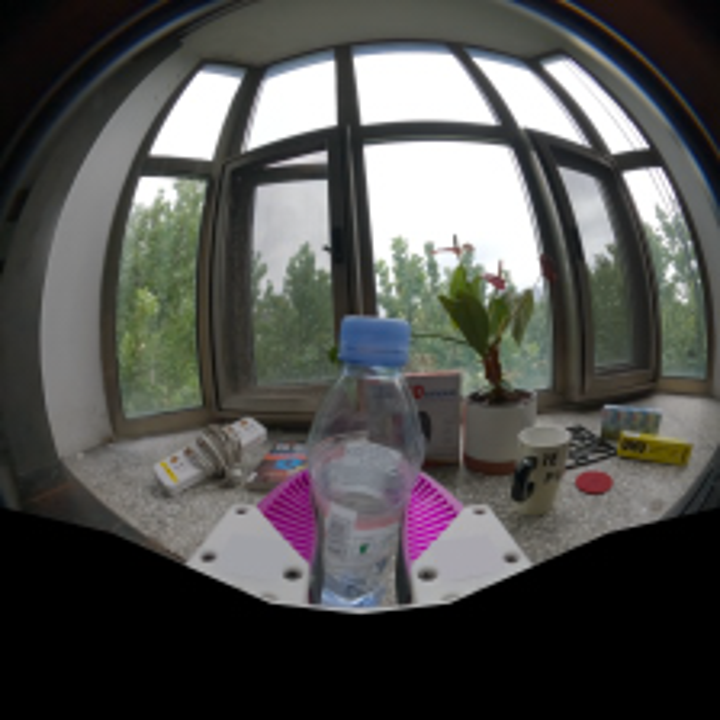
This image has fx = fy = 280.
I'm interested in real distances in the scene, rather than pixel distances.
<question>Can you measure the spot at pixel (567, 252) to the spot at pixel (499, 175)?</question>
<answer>Roughly 0.407 m</answer>
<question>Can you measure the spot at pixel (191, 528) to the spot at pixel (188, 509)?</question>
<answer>Roughly 0.071 m</answer>
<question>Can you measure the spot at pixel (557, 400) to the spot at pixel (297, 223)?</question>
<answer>Roughly 1.137 m</answer>
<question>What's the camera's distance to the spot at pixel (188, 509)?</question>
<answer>Roughly 0.395 m</answer>
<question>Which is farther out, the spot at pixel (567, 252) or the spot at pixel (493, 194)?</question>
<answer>The spot at pixel (493, 194)</answer>
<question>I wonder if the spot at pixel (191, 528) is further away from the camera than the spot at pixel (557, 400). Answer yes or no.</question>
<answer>No</answer>
